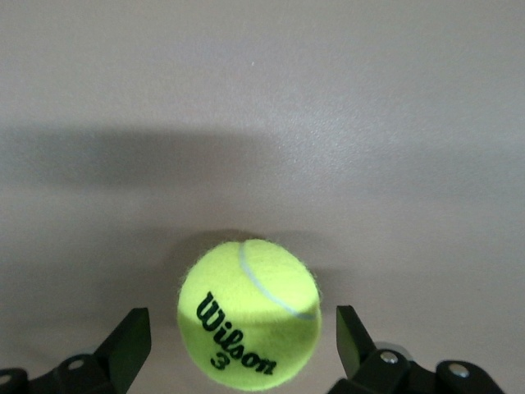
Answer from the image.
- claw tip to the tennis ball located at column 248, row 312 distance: 4 cm
